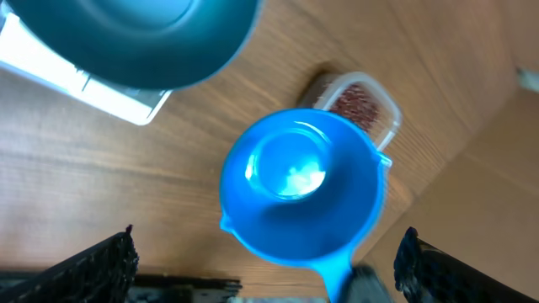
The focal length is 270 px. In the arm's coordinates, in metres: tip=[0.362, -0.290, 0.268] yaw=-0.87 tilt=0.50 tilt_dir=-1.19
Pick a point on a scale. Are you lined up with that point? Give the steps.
Scale: pixel (29, 59)
Going straight down, the gripper lands at: (171, 85)
Offset right in the image ≈ -0.105 m
Offset up in the image ≈ 0.011 m
Image right, in the arm's axes = (cos(yaw), sin(yaw)) = (cos(-0.87), sin(-0.87)) = (0.645, -0.764)
Image up, in the arm's axes = (-sin(yaw), cos(yaw)) = (0.764, 0.645)
Move = offset right × image right + offset up × image up = -0.105 × (0.645, -0.764) + 0.011 × (0.764, 0.645) = (-0.059, 0.087) m
Target = tip + move = (0.362, -0.290) + (-0.059, 0.087) = (0.303, -0.203) m
Distance to move = √((-0.059)² + 0.087²) = 0.105 m
Lined up (within 0.02 m)? 0.105 ≥ 0.02, so no
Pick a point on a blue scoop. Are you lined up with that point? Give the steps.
Blue scoop: pixel (321, 203)
Going straight down, the gripper lands at: (171, 85)
Offset right in the image ≈ 0.060 m
Offset up in the image ≈ -0.045 m
Image right, in the arm's axes = (cos(yaw), sin(yaw)) = (cos(-0.87), sin(-0.87)) = (0.645, -0.764)
Image up, in the arm's axes = (-sin(yaw), cos(yaw)) = (0.764, 0.645)
Move = offset right × image right + offset up × image up = 0.060 × (0.645, -0.764) + (-0.045) × (0.764, 0.645) = (0.004, -0.075) m
Target = tip + move = (0.362, -0.290) + (0.004, -0.075) = (0.366, -0.365) m
Distance to move = √(0.004² + (-0.075)²) = 0.075 m
Lined up (within 0.02 m)? 0.075 ≥ 0.02, so no
